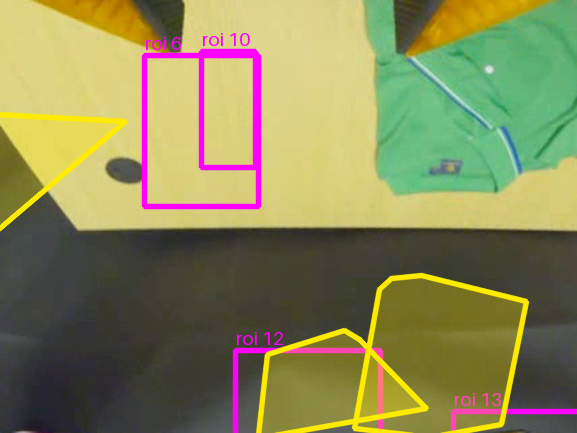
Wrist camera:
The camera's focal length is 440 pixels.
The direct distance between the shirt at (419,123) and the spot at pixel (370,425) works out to 40.7 cm.
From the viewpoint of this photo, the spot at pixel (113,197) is 57.3 cm away.
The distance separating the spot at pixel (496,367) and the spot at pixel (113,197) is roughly 59.2 cm.
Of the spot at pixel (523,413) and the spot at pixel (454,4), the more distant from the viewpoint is the spot at pixel (523,413).
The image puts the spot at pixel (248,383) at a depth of 50.1 cm.
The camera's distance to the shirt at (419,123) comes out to 44.1 cm.
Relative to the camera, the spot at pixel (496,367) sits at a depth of 50.6 cm.
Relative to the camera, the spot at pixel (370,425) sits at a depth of 47.0 cm.
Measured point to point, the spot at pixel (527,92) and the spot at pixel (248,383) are 50.0 cm apart.
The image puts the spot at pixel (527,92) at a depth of 38.6 cm.
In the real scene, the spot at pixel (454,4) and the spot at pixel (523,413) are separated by 57.9 cm, point to point.
